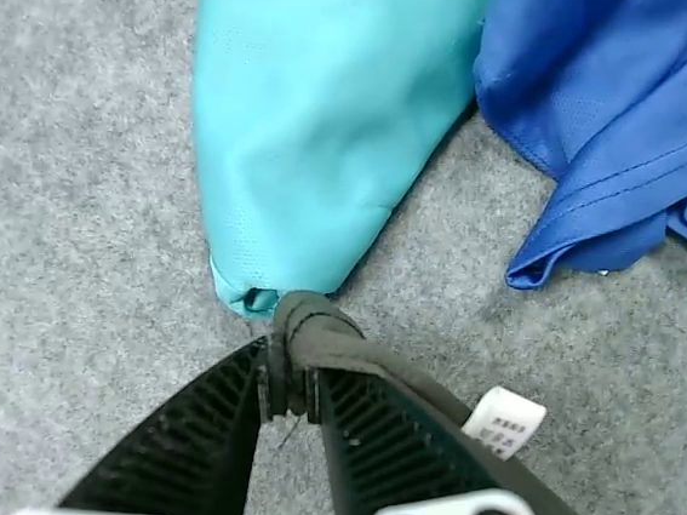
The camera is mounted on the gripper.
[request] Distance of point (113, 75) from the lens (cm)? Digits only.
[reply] 19.3
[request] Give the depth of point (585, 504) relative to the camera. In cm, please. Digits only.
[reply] 18.8
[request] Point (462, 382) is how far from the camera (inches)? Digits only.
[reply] 7.5
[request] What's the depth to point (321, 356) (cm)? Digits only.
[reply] 12.4
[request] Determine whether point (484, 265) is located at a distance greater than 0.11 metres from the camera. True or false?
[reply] true
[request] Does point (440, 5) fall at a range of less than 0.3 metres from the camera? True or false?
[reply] true
